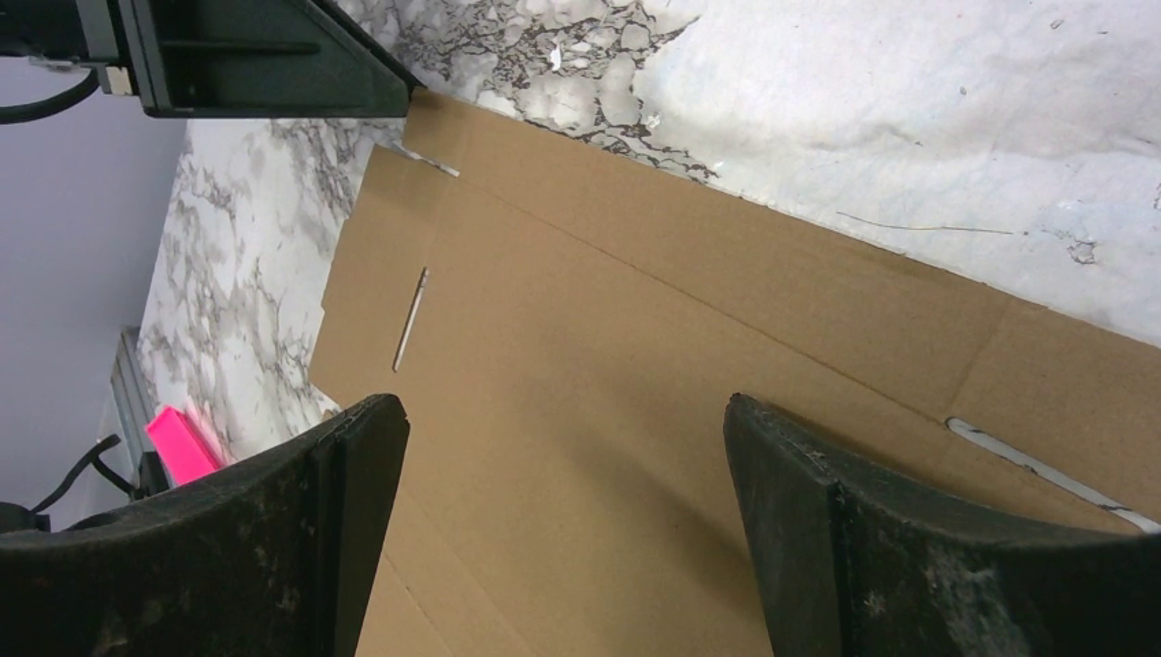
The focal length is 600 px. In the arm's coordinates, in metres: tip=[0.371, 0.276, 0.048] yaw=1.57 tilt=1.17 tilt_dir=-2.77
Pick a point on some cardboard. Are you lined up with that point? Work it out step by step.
Cardboard: pixel (634, 297)
Going straight down, the gripper lands at: (642, 410)
Offset right in the picture: about -0.001 m
Offset up in the picture: about 0.033 m
Picture right, in the arm's axes = (cos(yaw), sin(yaw)) = (cos(1.57), sin(1.57)) = (0.001, 1.000)
Picture up, in the arm's axes = (-sin(yaw), cos(yaw)) = (-1.000, 0.001)
Move = offset right * picture right + offset up * picture up = -0.001 * (0.001, 1.000) + 0.033 * (-1.000, 0.001) = (-0.033, -0.001) m
New position = tip + move = (0.371, 0.276) + (-0.033, -0.001) = (0.338, 0.275) m
Distance to move = sqrt((-0.033)^2 + (-0.001)^2) = 0.033 m
Lined up (within 0.02 m)? 0.033 >= 0.02, so no
